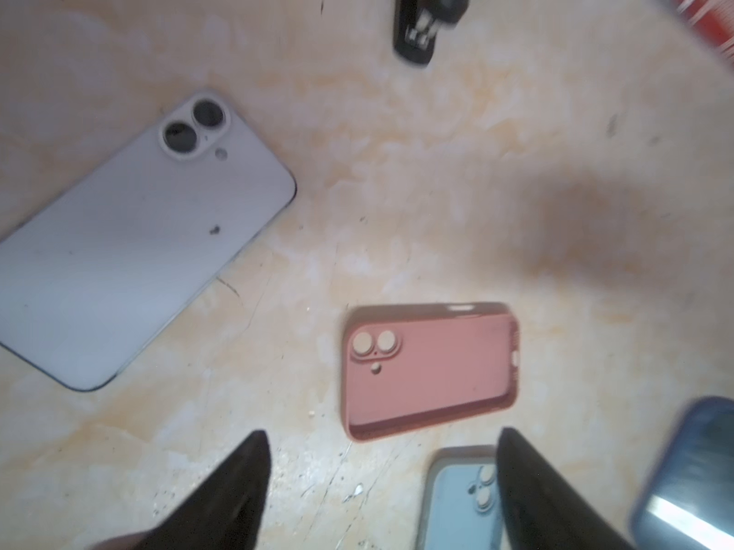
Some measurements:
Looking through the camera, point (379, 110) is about 212 millimeters away.
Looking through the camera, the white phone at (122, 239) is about 159 millimeters away.
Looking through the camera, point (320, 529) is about 204 millimeters away.
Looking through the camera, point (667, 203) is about 339 millimeters away.
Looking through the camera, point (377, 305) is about 215 millimeters away.
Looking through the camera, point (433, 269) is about 230 millimeters away.
